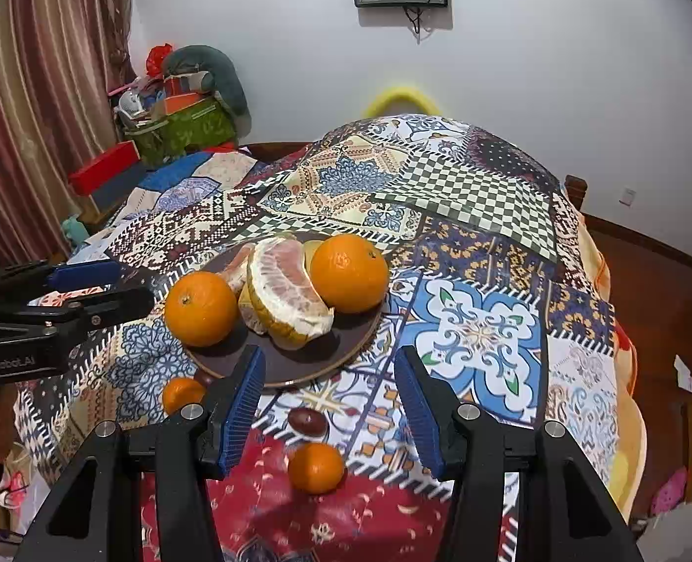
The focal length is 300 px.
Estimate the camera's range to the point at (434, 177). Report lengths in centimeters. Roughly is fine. about 47cm
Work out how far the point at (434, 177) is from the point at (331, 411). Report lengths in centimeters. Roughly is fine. about 41cm
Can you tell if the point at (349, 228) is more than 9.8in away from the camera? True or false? true
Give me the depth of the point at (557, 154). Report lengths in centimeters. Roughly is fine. about 108cm
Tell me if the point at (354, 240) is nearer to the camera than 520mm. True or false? true
